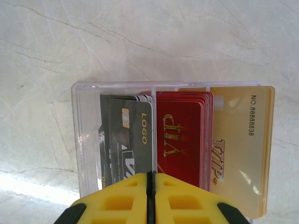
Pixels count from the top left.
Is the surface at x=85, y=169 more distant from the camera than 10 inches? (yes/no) No
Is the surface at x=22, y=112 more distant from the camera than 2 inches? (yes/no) Yes
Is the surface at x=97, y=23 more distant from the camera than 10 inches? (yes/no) No
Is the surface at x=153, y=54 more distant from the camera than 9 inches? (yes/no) No
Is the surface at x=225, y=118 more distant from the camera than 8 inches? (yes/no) No
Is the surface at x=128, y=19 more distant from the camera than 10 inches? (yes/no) No
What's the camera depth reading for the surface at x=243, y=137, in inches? Around 4.7 inches.
